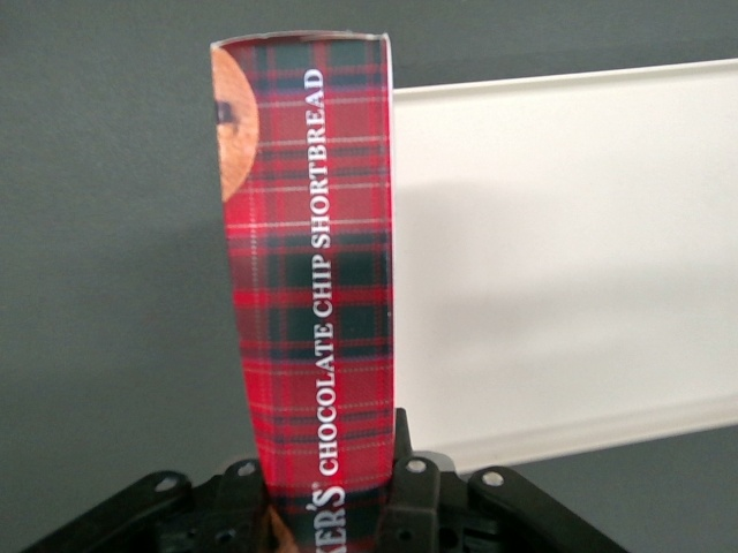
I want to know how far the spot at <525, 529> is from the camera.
9.1 centimeters
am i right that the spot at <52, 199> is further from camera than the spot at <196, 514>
Yes
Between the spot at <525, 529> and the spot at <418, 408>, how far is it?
25.4 centimeters
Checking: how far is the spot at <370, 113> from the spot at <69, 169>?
27.6 centimeters
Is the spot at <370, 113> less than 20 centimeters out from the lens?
Yes
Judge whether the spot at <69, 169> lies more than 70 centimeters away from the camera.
No
